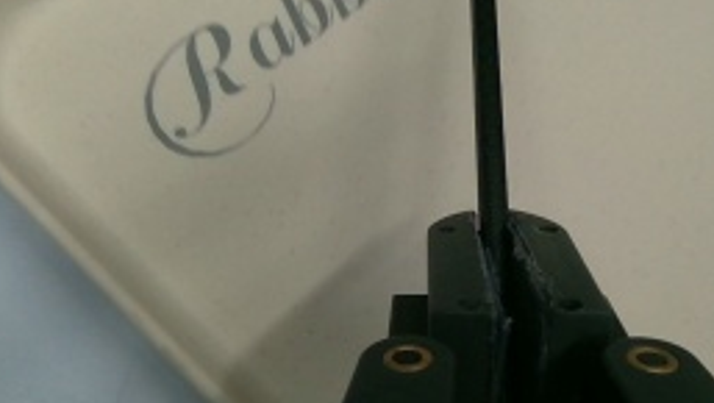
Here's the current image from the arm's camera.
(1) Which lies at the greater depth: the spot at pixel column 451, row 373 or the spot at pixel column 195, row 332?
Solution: The spot at pixel column 195, row 332
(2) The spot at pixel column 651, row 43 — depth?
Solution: 16.9 cm
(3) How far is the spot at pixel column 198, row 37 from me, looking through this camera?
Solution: 16.2 cm
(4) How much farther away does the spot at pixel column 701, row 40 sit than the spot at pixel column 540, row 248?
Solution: 8.3 cm
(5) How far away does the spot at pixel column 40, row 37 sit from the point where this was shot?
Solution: 15.9 cm
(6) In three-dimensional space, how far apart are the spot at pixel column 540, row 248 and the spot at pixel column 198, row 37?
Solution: 11.1 cm
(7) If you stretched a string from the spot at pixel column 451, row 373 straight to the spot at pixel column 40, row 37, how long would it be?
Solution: 13.9 cm
